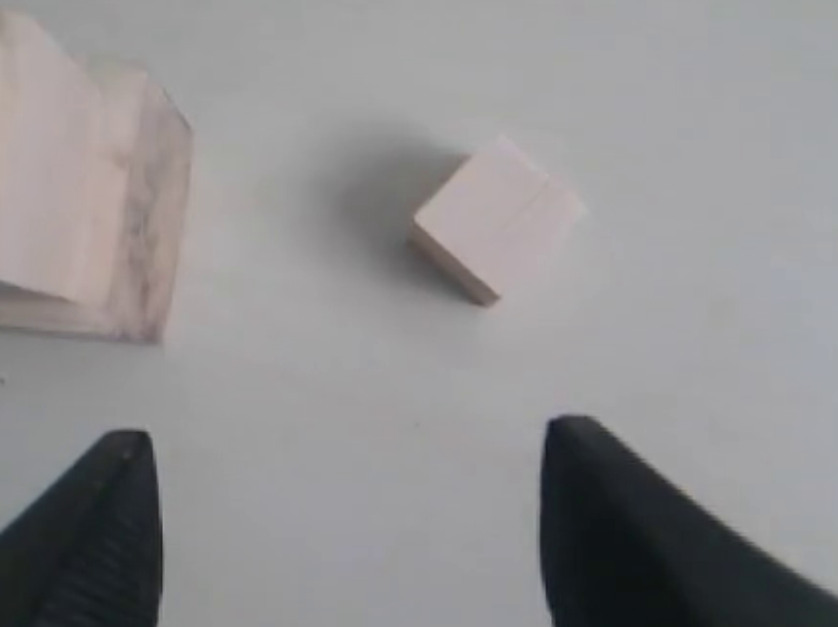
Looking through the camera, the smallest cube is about 0.30 m away.
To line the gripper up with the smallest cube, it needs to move 0.05 m right.
